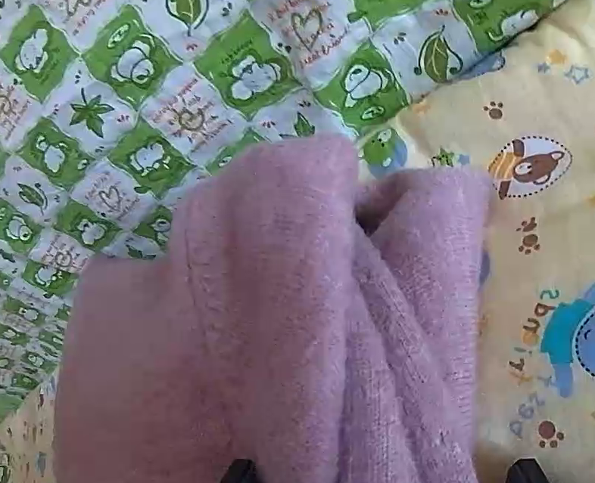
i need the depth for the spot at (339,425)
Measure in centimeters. 10.2 centimeters
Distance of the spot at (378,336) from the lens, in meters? 0.114 meters
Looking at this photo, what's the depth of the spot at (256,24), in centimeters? 18.6 centimeters
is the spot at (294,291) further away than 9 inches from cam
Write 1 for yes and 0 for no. 0
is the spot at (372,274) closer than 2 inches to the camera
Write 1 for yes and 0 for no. 0
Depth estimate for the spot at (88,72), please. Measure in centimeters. 20.6 centimeters
